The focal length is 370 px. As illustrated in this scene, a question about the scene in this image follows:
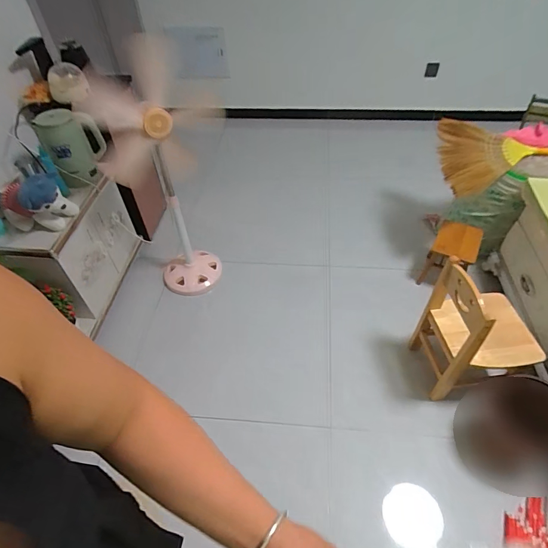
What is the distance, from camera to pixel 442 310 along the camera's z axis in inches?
53.31

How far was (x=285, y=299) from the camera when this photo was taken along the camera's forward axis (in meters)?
1.833

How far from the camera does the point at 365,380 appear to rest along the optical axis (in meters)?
1.576

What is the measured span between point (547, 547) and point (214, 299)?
1.516m

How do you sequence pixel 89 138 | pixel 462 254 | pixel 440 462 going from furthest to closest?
pixel 462 254, pixel 89 138, pixel 440 462

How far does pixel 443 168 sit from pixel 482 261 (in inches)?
21.06

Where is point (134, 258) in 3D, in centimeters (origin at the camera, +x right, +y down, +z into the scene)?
(-69.9, -7.9, 186.1)

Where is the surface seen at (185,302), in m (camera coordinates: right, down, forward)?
(-0.462, 0.151, 1.944)

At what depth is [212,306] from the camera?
6.278ft

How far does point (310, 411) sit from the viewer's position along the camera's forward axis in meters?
1.648

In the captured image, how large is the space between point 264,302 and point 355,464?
81.4 centimetres

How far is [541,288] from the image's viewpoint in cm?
139.9

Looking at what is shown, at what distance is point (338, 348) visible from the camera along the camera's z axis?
167.6 cm

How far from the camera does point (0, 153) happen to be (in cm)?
137.7

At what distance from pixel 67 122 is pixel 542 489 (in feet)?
6.002

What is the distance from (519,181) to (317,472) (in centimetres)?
137.5

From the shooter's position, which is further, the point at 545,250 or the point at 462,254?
the point at 462,254

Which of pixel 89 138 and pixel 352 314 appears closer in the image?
pixel 89 138

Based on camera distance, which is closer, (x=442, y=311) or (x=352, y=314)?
(x=442, y=311)

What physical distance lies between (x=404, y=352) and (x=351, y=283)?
1.472 feet

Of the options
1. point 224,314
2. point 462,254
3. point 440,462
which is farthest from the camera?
point 224,314

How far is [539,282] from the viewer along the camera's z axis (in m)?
1.412

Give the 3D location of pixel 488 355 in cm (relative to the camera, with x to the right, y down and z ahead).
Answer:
(67.9, 25.8, 118.2)
